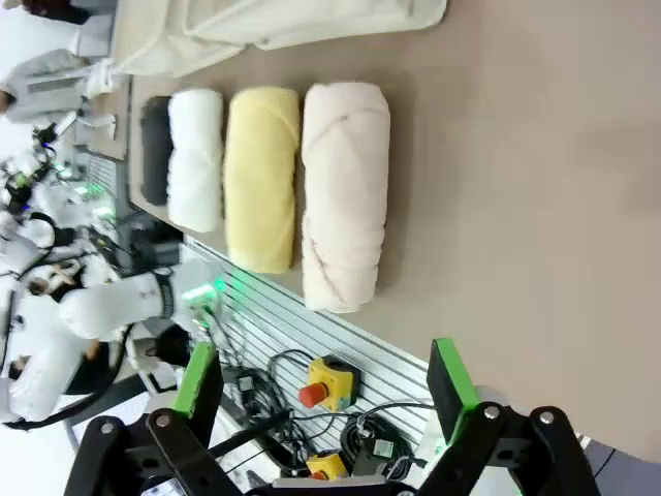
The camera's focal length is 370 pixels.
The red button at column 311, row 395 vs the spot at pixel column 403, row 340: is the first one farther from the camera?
Yes.
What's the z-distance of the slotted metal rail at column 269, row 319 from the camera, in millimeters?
Roughly 794 mm.
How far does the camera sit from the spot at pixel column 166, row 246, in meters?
It's about 2.20 m away.
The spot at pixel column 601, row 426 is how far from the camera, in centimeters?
I'd say 23 cm.
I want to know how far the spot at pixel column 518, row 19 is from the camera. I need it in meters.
Depth: 0.23 m.
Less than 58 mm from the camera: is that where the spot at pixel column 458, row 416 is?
No.
